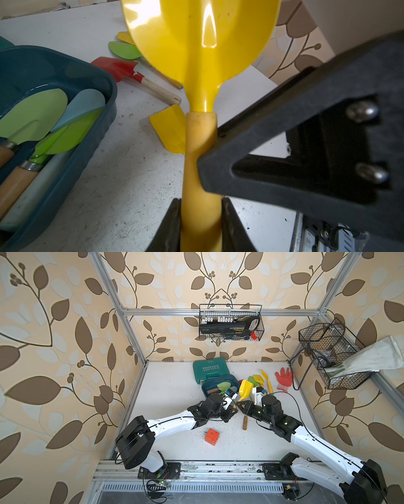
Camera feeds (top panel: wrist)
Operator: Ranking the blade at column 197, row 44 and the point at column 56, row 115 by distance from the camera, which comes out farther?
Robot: point at column 56, row 115
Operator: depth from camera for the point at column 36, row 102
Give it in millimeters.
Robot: 225
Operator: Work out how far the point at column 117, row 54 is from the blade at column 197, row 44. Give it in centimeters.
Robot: 33.0
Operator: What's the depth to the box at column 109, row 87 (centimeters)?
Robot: 23.6
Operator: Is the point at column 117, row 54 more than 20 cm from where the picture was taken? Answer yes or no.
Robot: yes
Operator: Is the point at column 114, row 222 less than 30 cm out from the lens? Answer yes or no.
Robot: yes
